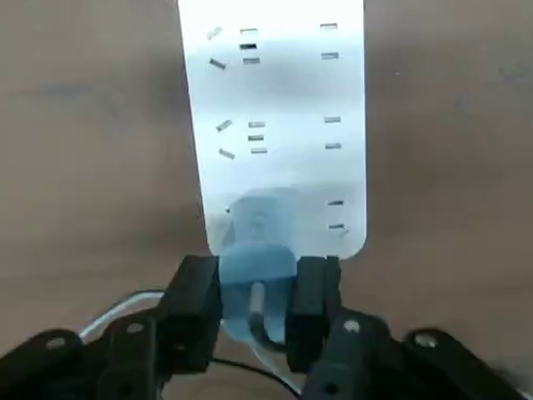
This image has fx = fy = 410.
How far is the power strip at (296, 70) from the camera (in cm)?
18.6
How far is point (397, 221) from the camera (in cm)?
23.2
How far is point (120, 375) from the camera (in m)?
0.082
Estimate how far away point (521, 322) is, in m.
0.251
